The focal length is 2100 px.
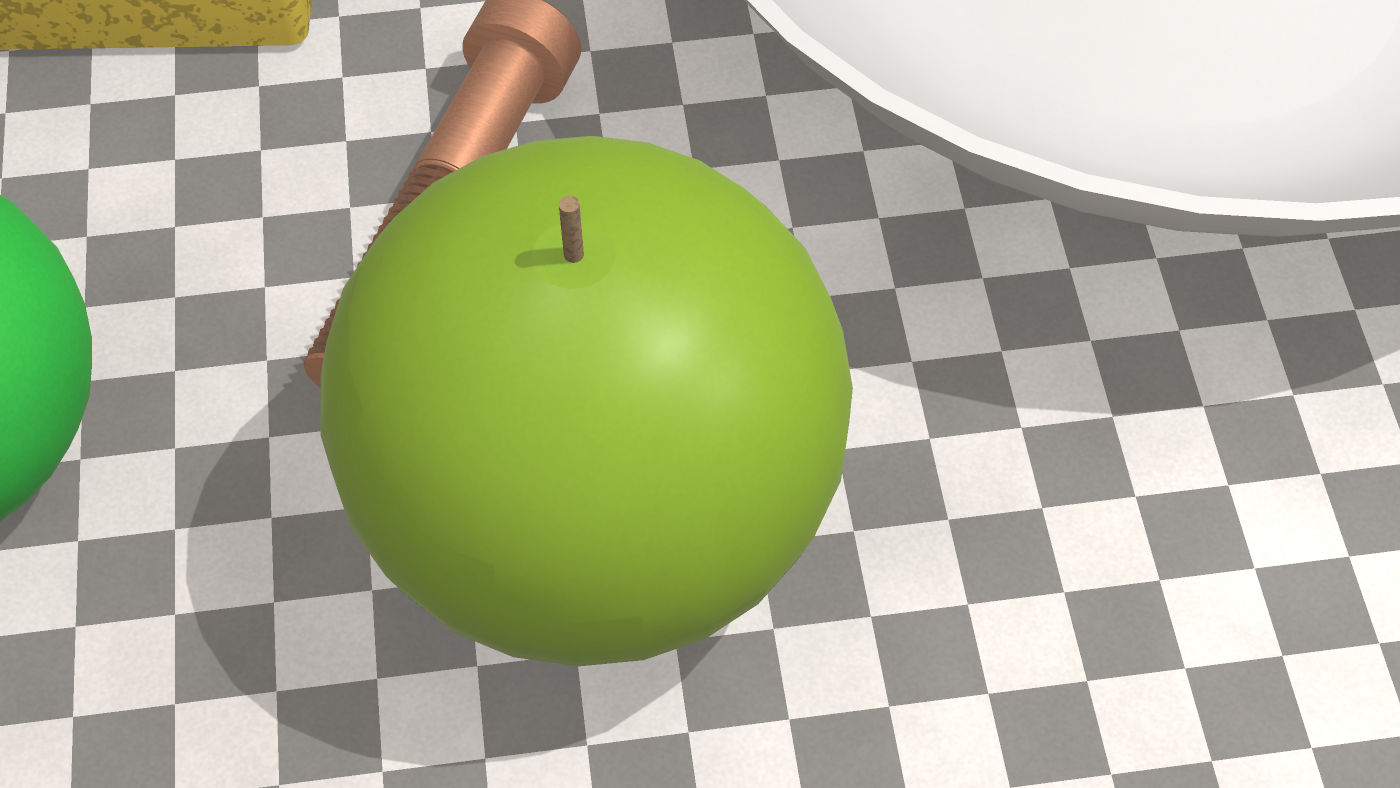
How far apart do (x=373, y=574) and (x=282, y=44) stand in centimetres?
10.6

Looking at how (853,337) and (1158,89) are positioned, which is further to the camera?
(1158,89)

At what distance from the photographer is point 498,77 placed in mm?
344

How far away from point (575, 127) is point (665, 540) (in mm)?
119

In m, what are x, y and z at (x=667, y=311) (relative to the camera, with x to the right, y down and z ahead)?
(-0.004, -0.010, 0.257)

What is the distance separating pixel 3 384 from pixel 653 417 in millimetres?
92

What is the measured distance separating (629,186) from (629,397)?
30mm

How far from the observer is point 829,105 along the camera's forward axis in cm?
36.0

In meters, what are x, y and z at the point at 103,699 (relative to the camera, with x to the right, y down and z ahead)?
(-0.085, 0.044, 0.300)

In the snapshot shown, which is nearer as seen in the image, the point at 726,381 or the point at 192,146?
the point at 726,381

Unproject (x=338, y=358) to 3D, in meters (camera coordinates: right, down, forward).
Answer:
(-0.047, -0.005, 0.272)

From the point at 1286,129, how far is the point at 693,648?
136 mm

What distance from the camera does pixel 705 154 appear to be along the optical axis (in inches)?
13.95

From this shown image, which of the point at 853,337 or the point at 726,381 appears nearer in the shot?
the point at 726,381

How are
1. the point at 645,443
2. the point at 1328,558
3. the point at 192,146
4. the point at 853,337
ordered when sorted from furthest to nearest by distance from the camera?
the point at 192,146, the point at 853,337, the point at 1328,558, the point at 645,443

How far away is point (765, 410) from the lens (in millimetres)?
261

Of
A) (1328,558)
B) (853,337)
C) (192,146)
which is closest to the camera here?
(1328,558)

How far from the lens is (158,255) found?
344mm

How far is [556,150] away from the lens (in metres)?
0.276

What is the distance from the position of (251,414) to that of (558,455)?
0.091m

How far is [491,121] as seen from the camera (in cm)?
34.0

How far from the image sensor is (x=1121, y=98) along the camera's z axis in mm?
355

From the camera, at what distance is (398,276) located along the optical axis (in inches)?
10.47
